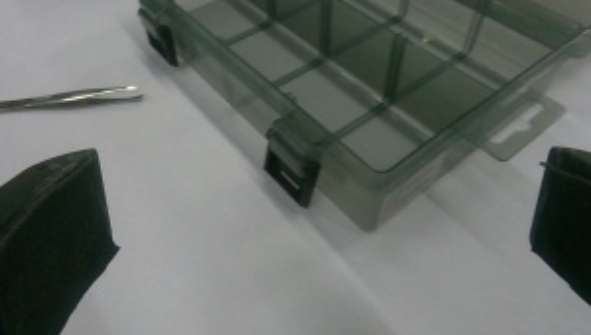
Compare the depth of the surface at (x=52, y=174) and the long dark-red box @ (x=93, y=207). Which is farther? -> Not in the image
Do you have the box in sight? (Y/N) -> Y
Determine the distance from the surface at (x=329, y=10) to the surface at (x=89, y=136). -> 5.3 in
